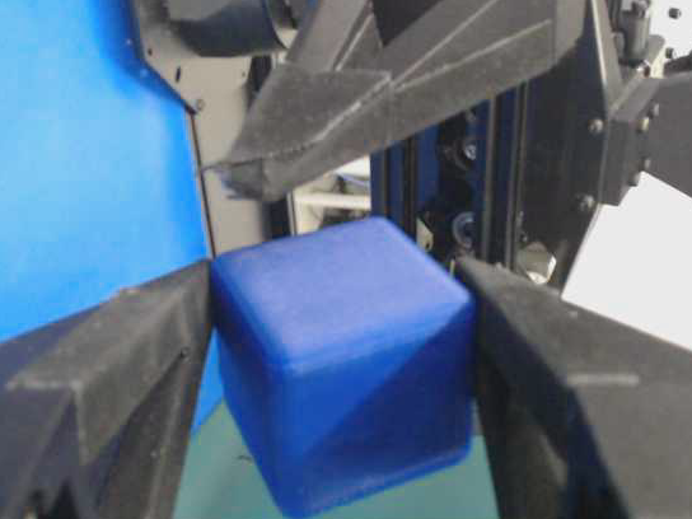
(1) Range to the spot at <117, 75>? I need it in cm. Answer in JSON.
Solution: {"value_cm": 54.1}
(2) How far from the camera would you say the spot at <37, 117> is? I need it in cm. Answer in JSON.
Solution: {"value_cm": 47.6}
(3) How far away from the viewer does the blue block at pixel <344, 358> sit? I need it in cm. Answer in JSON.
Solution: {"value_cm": 12.7}
